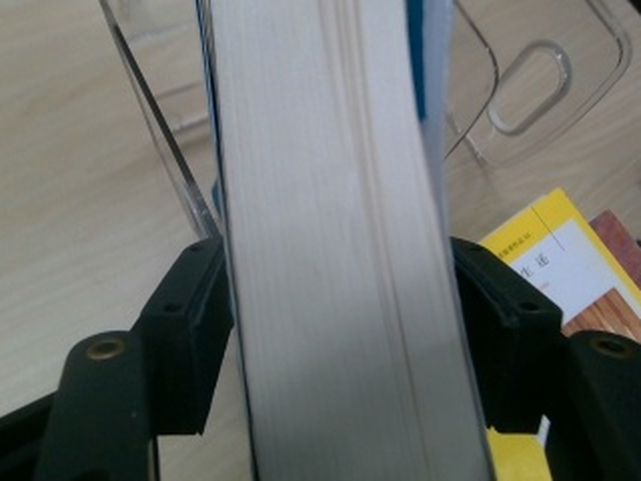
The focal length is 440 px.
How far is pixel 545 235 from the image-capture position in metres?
0.270

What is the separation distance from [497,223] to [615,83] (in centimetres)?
21.2

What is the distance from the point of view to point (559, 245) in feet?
0.886

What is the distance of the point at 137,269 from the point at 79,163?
0.293ft

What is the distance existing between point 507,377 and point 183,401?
0.055 meters

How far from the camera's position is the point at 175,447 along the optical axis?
0.869 ft

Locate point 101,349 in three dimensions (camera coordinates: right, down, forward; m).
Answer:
(-0.035, 0.017, 0.067)

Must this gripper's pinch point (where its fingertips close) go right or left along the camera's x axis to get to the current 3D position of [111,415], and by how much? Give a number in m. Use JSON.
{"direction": "left", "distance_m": 0.029}

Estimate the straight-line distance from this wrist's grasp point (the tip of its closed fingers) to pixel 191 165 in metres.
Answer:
0.237

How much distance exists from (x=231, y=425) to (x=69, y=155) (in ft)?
0.719

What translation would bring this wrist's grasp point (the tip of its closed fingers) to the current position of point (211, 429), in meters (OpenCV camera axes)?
(-0.072, 0.113, 0.158)

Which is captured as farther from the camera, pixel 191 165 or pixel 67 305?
pixel 191 165

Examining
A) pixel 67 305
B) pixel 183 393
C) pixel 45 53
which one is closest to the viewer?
pixel 183 393

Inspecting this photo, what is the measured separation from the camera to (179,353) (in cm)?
7.0

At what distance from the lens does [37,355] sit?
0.260 meters

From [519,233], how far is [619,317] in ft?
0.249

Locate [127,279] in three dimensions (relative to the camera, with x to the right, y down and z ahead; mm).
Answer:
(-131, 26, 285)

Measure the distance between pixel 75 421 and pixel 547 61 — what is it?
1.608 feet

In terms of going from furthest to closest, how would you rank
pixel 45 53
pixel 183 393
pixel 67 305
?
pixel 45 53 > pixel 67 305 > pixel 183 393

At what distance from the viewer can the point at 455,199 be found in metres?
0.361

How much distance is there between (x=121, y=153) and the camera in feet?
1.010

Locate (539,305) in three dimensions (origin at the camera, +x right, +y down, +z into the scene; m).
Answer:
(0.037, 0.011, 0.075)

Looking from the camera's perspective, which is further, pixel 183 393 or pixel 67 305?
pixel 67 305

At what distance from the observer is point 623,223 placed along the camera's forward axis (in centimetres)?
39.4

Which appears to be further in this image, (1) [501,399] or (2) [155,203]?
(2) [155,203]

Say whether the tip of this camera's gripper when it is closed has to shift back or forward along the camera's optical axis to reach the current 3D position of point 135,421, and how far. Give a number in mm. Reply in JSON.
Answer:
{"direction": "back", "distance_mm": 61}

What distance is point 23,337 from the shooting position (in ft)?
0.854
